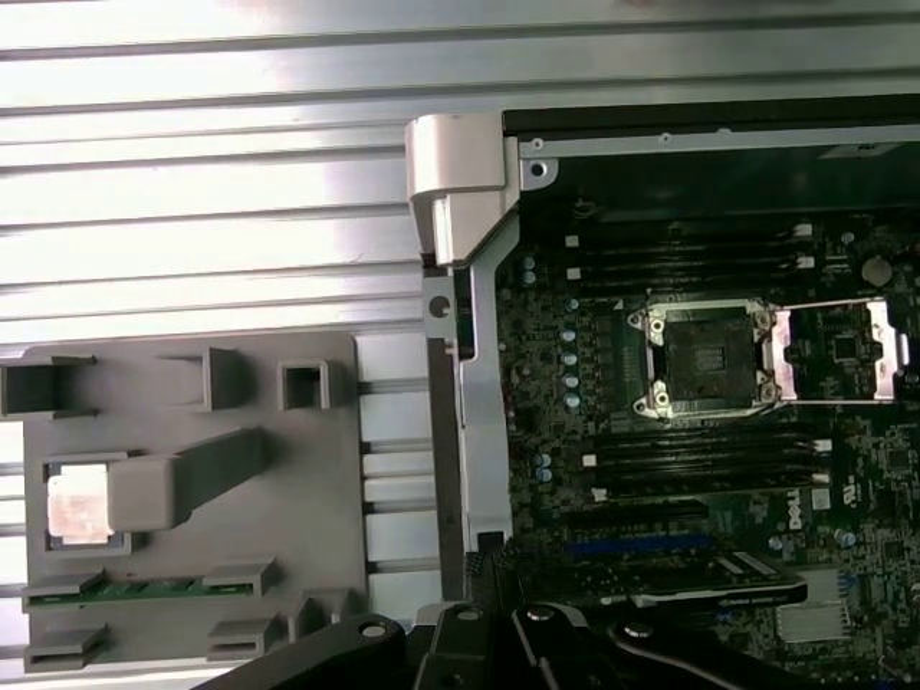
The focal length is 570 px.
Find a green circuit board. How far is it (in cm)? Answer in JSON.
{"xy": [778, 495], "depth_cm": 36.5}
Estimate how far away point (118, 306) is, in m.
0.380
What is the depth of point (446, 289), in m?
0.228
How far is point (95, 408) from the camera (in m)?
0.370
